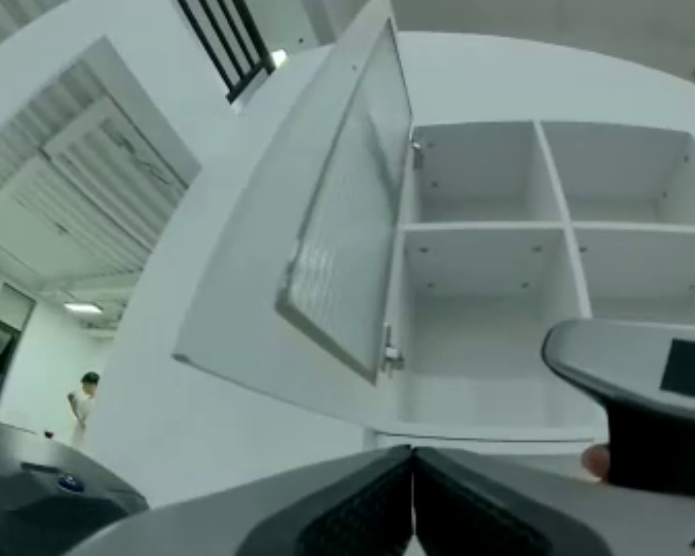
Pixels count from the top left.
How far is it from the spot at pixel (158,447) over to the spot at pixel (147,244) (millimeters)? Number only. 2576
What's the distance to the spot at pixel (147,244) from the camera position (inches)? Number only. 111.8
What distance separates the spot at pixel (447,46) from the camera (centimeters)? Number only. 159.0
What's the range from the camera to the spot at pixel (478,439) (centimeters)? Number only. 32.1
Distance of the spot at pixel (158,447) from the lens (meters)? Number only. 0.794
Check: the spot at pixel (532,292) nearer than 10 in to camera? No
